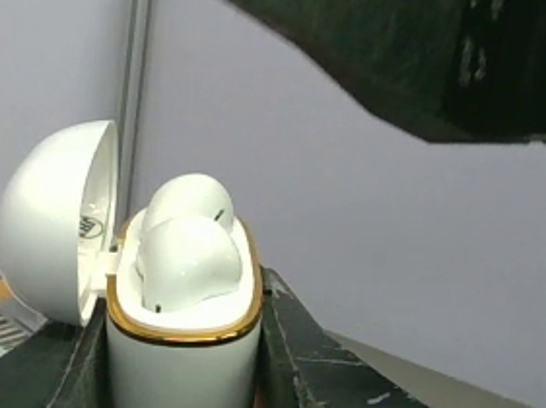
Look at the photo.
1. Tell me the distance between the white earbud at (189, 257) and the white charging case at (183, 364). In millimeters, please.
around 15 mm
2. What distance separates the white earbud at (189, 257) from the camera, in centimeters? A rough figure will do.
around 11 cm
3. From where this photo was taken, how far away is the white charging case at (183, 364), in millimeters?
around 102 mm
